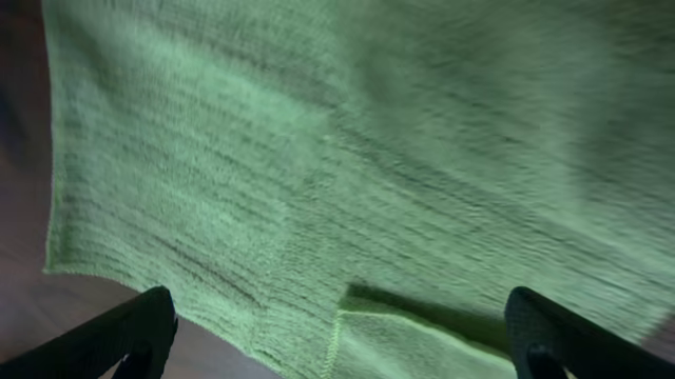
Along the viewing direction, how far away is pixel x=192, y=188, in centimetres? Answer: 18.6 centimetres
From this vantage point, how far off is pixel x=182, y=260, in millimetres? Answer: 209 millimetres
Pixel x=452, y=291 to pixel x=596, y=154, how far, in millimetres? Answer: 80 millimetres
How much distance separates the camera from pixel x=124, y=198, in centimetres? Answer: 20.6 centimetres
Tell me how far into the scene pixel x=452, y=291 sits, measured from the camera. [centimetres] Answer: 15.7 centimetres
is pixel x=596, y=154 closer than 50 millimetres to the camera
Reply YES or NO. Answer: NO
